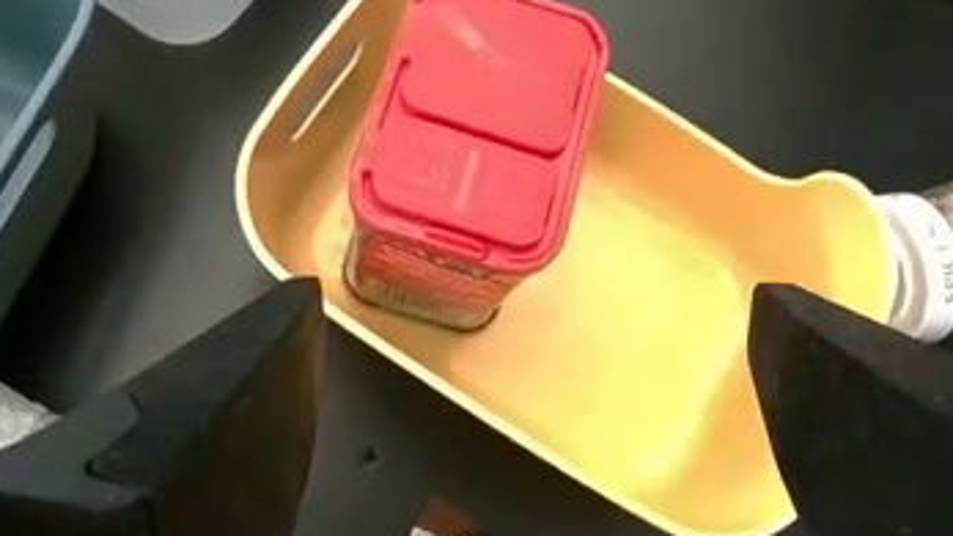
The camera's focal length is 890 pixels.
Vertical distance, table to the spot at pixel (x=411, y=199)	8.4 cm
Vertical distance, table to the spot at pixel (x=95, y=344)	0.0 cm
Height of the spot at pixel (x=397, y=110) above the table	8.4 cm
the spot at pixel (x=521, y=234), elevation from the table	8.4 cm
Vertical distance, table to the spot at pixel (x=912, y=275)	4.0 cm
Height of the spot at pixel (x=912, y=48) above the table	0.0 cm
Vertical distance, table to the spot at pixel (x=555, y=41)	8.4 cm
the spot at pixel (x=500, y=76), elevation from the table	8.4 cm
